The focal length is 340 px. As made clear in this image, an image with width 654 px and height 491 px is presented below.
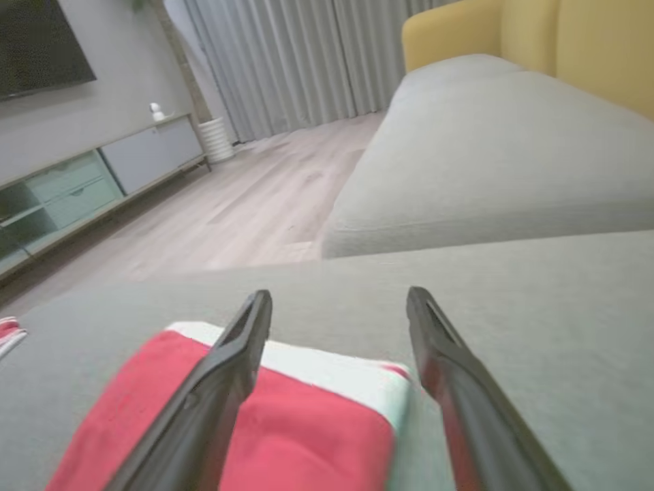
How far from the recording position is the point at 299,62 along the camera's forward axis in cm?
345.5

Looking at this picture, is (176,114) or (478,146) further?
(176,114)

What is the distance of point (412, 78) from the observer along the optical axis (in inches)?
75.19

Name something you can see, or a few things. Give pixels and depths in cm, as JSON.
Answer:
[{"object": "low TV cabinet", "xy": [55, 191], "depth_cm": 182.3}]

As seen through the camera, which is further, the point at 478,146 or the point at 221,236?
the point at 221,236

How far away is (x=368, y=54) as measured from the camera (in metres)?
3.293

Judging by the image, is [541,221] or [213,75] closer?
[541,221]

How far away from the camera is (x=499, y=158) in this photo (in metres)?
0.504

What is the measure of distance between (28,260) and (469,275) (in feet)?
7.088

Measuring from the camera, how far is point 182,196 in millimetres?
2493

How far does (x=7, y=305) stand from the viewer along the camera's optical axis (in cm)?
156.1

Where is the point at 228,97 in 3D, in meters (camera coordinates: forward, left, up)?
(3.761, 1.061, 1.586)

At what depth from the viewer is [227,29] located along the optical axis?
3431 mm

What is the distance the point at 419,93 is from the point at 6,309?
2.038m

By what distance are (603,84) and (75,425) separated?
3.791 ft

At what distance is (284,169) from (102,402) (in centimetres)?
229.2

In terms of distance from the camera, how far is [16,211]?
174.4cm

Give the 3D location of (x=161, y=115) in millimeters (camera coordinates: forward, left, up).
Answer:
(2775, 1326, 1034)
